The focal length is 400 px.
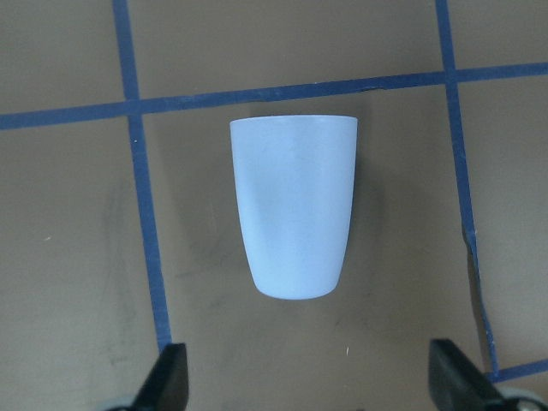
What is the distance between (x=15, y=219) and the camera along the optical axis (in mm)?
260

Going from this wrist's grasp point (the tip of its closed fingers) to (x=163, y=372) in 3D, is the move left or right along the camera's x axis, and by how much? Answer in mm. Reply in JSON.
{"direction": "left", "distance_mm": 47}

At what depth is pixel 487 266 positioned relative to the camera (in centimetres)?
30.7

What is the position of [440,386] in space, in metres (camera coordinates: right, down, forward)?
(0.056, 0.061, 0.135)

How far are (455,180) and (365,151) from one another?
7.5 centimetres

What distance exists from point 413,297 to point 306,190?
5.62 inches

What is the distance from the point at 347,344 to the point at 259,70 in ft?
0.68

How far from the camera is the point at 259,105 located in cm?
28.0

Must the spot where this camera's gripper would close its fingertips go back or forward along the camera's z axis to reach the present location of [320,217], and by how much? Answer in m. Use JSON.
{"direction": "forward", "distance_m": 0.062}

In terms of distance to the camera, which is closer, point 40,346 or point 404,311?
point 40,346

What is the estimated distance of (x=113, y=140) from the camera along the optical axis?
0.27 metres

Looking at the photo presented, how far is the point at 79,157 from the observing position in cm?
26.5

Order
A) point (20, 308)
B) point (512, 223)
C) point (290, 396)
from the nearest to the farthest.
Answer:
point (20, 308)
point (290, 396)
point (512, 223)

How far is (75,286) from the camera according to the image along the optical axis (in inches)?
10.48

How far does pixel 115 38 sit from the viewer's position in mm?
266

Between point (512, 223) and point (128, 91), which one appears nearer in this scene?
point (128, 91)

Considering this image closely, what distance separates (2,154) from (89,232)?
0.07 meters

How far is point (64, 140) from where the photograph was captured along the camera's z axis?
263 mm

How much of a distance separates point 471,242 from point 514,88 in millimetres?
124

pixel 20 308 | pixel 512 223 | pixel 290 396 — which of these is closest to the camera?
pixel 20 308

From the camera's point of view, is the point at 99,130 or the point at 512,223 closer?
the point at 99,130

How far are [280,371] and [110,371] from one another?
0.384 feet

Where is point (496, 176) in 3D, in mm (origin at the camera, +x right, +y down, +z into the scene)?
(171, -23, 306)

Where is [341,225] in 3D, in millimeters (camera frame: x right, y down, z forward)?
(39, 11, 234)

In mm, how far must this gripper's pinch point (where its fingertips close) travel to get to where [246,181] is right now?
101

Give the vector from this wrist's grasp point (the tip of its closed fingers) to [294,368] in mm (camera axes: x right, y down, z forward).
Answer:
(2, 59, 127)

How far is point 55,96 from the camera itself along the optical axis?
0.859 feet
